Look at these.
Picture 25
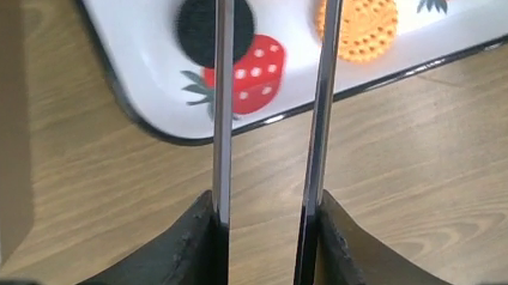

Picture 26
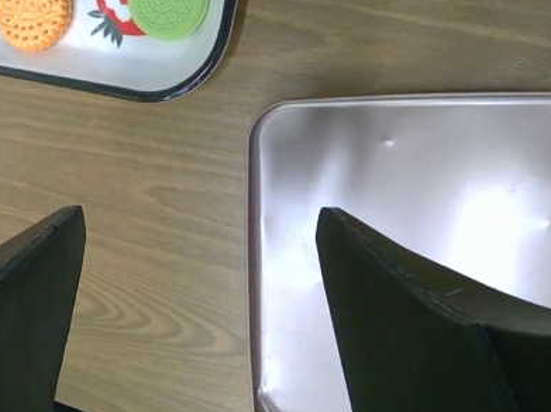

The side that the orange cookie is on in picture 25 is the right.
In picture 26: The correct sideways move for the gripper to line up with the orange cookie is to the left.
